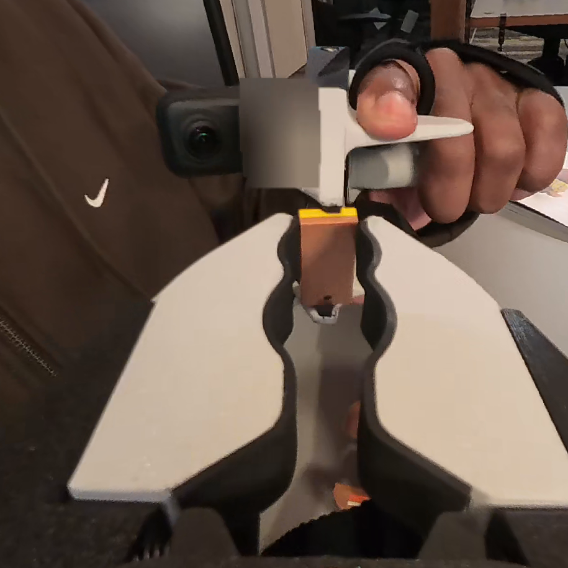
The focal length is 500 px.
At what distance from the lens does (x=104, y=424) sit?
75 mm

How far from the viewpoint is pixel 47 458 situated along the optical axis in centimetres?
7.1

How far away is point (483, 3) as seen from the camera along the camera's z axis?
1794 millimetres

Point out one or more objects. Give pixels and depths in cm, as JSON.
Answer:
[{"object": "yellow brick", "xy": [325, 216], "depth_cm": 13.6}, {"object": "brown brick", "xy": [328, 261], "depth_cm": 14.2}]

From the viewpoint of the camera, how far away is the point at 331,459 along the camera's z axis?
11.34 inches

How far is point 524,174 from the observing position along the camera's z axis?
205mm

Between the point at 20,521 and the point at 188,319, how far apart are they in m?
0.04

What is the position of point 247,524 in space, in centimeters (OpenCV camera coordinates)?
(-1.5, 11.8, 25.8)

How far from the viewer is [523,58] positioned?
11.550ft

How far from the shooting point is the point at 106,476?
0.07 metres

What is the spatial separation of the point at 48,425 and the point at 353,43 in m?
2.40

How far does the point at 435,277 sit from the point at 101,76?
13.48 inches

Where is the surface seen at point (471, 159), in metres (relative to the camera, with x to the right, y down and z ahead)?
(0.078, -0.051, 0.195)

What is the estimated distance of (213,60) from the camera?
2.709ft
